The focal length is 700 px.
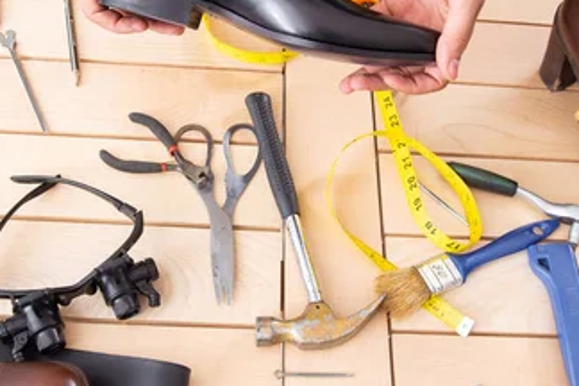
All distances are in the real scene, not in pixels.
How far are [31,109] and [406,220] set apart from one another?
0.63 meters

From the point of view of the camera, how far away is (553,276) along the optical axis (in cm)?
102

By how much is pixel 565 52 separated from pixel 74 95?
0.82 meters

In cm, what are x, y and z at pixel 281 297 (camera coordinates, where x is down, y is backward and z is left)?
(15, -101, 1)

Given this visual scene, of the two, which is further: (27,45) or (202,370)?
(27,45)

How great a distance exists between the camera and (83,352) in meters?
0.95

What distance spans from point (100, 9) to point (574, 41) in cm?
74

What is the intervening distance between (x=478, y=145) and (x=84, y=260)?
0.66 m

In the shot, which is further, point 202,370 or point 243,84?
point 243,84

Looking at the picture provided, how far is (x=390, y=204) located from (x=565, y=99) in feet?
1.34

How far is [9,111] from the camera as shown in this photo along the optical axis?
1135 millimetres

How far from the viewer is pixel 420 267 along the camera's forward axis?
3.31 feet

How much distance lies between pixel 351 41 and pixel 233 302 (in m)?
0.40

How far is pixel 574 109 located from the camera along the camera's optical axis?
1.25 metres

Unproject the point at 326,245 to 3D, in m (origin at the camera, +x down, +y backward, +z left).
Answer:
(0.08, -1.06, -0.05)

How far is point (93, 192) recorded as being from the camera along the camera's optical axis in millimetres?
1030

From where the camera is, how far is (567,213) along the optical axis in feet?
3.55

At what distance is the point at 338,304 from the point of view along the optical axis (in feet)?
3.30

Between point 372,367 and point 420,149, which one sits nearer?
point 372,367

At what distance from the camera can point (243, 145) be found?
114cm

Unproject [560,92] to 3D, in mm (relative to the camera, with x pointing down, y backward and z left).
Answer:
(-181, -1264, -483)
